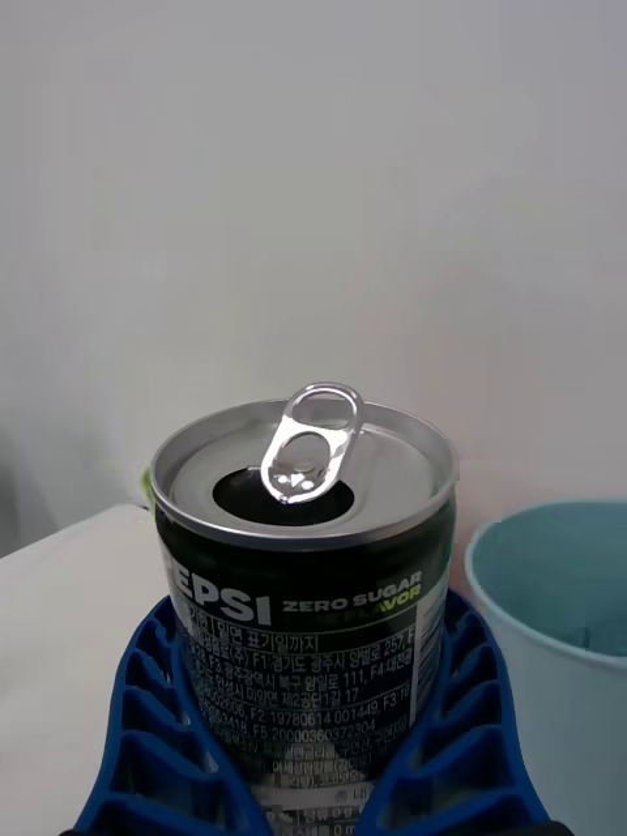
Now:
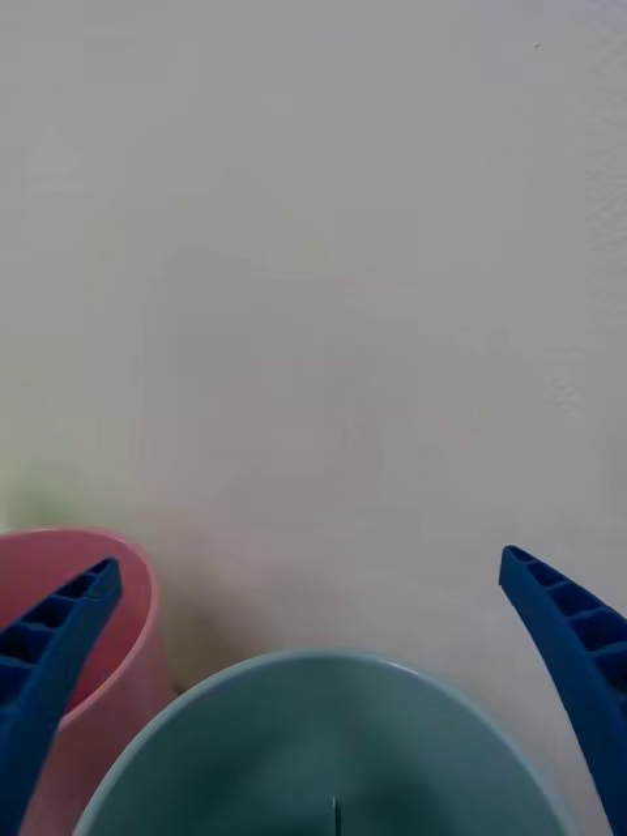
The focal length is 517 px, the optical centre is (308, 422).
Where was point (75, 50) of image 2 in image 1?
[378, 166]
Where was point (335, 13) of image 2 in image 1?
[555, 125]
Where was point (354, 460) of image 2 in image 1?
[578, 388]
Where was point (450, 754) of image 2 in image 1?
out of view
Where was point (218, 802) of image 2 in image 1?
[514, 599]
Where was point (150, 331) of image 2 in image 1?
[421, 326]
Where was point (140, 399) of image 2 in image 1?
[410, 374]
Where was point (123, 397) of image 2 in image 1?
[395, 375]
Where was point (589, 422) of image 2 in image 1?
out of view
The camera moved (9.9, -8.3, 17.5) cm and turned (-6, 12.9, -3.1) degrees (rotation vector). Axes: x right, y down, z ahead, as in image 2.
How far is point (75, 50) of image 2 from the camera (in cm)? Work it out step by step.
Same point in image 1: (378, 166)
Lens distortion: too large to triangulate
Estimated depth ≈ 27.1 cm
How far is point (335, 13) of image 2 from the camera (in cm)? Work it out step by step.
Same point in image 1: (555, 125)
Lens distortion: too large to triangulate
Estimated depth ≈ 20.9 cm
